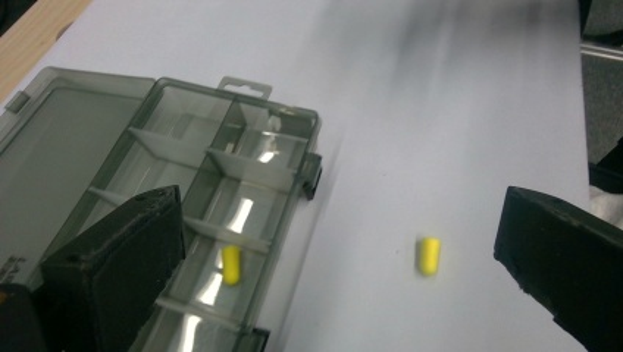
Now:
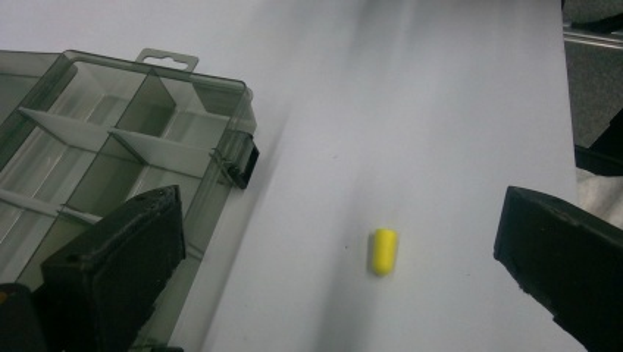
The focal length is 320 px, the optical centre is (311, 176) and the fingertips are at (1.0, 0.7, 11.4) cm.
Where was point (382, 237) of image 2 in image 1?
[427, 244]
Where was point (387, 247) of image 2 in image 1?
[432, 252]
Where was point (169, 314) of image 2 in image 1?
[256, 302]
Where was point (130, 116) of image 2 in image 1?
[219, 137]
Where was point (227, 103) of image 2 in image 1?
[298, 127]
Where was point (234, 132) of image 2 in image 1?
[309, 154]
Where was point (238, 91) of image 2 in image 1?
[310, 119]
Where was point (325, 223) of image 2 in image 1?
[378, 231]
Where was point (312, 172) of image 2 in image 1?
[366, 187]
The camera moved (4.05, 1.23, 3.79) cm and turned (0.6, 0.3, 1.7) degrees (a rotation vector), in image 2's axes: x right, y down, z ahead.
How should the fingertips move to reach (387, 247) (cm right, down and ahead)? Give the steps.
Match in image 1: (432, 252)
Lens distortion: small
Corrected for the turn = (432, 252) rotated by (-0.6, -0.3, -1.7) degrees = (433, 252)
Disparity in x = 433 - 387 = 46 px
Pixels from centre = 433 - 311 = 122 px
Depth = (focal length · move right - pixels from centre · move ahead) / disparity = (320 · 4.05 - 122 · 3.79) / 46 = (1296 - 462.38) / 46 = 833.62 / 46 = 18.1 cm
Right of the camera = (x - centre x) · depth / focal length = (387 - 311) · 18.1 / 320 = 4.3 cm
Down from the camera = (y - centre y) · depth / focal length = (247 - 176) · 18.1 / 320 = 4.0 cm
Offset = (right, down, depth) - fingertips = (4.3, 4.0, 18.1) - (1.0, 0.7, 11.4) = (3.3, 3.3, 6.7) cm
Between the fingers? no
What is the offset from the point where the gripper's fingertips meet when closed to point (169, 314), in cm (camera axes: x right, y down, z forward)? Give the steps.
Match in image 1: (256, 302)
Lens distortion: small
Corrected for the turn = (256, 302) rotated by (-0.6, -0.3, -1.7) degrees = (258, 308)
Disparity in x = 258 - 169 = 89 px
Pixels from centre = 258 - 311 = -53 px
Depth = (focal length · move right - pixels from centre · move ahead) / disparity = (320 · 4.05 - (-53) · 3.79) / 89 = (1296 - (-200.87)) / 89 = 1496.87 / 89 = 16.8 cm
Right of the camera = (x - centre x) · depth / focal length = (169 - 311) · 16.8 / 320 = -7.5 cm
Down from the camera = (y - centre y) · depth / focal length = (314 - 176) · 16.8 / 320 = 7.2 cm
Offset = (right, down, depth) - fingertips = (-7.5, 7.2, 16.8) - (1.0, 0.7, 11.4) = (-8.5, 6.5, 5.4) cm
Between the fingers? no
